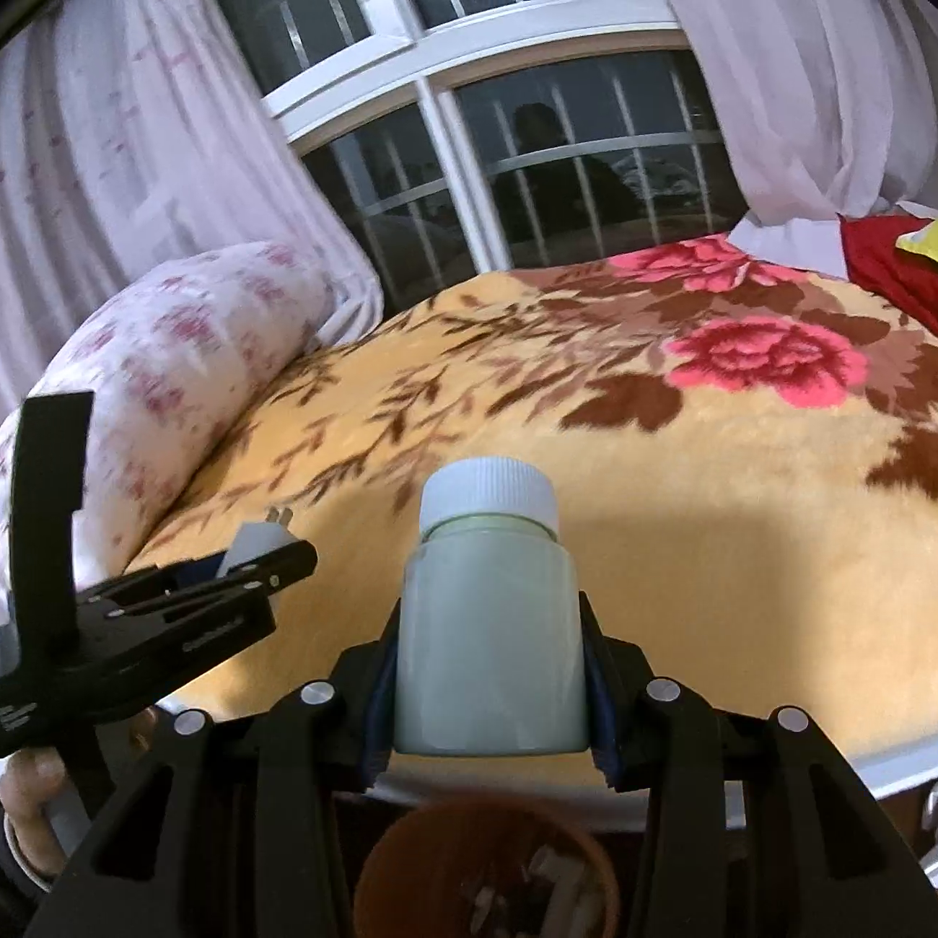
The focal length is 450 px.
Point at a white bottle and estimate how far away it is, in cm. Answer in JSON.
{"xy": [490, 656], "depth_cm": 8.3}
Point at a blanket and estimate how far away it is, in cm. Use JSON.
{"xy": [803, 503], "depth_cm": 18.7}
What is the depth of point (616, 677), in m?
0.082
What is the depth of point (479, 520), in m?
0.106
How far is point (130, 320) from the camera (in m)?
0.396
